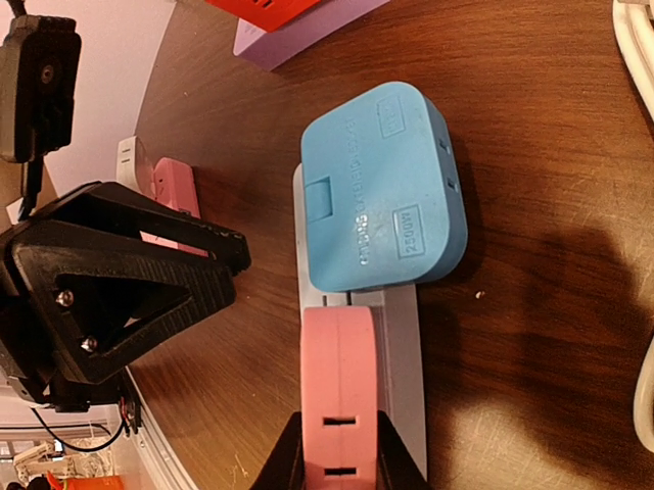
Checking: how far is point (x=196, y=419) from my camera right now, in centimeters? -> 27.6cm
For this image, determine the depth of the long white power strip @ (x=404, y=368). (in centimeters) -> 11.5cm
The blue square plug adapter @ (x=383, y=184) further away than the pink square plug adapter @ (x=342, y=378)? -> yes
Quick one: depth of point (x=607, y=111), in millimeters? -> 88mm
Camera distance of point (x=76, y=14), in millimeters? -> 448mm
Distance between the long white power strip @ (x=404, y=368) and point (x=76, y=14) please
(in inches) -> 31.5in
